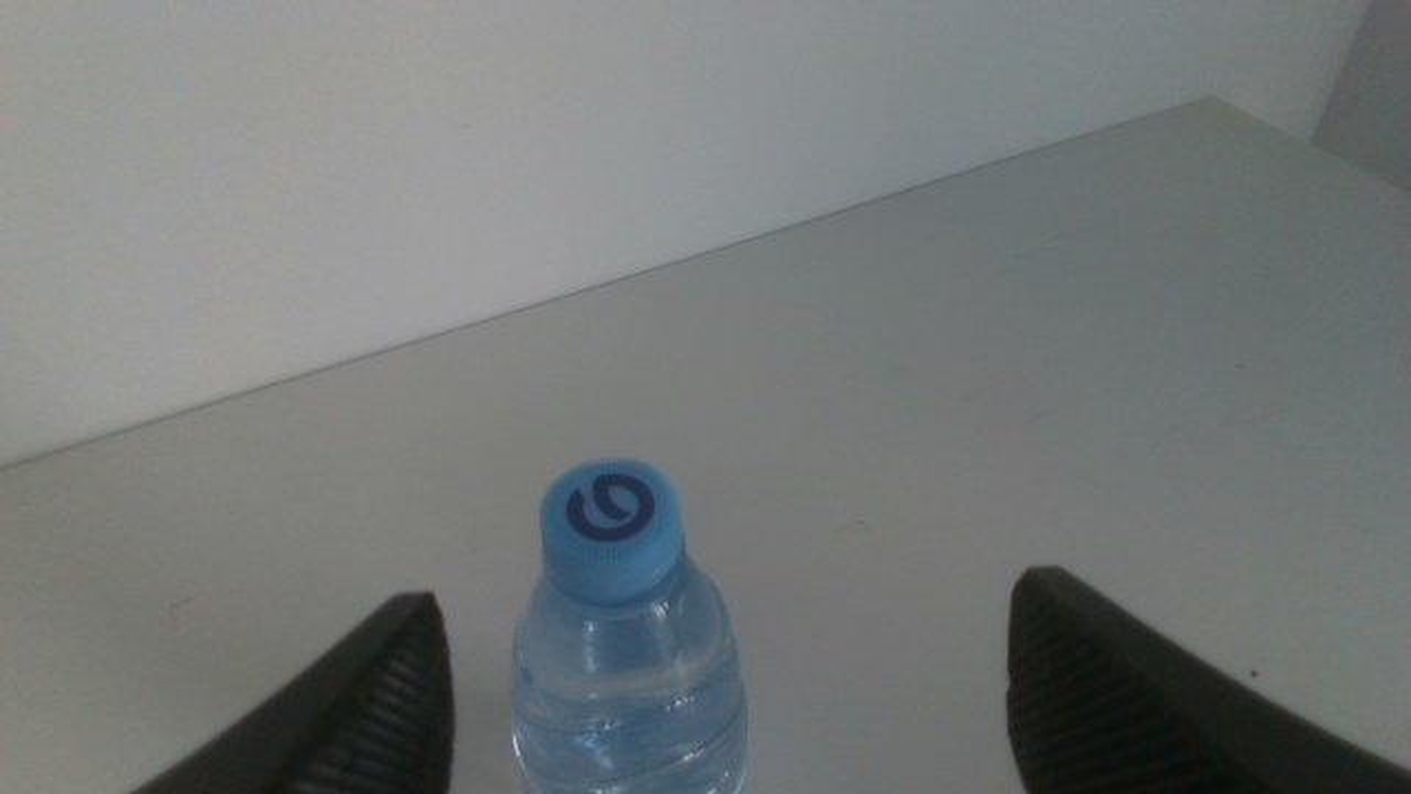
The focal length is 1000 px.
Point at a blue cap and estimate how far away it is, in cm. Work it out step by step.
Position in the image: (609, 514)
Edge pixels: (607, 463), (616, 603)
Span in the image = sqrt((616 - 607)^2 + (603 - 463)^2) = 140 px
Actual span: about 3.2 cm
Distance from the camera = focal length * actual span / span in the image = 1000 * 3.2 / 140 = 22.9 cm
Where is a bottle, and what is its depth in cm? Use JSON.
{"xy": [629, 691], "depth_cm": 24.0}
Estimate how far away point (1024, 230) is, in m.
0.59
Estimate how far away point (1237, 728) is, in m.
0.08
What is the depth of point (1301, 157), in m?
0.66
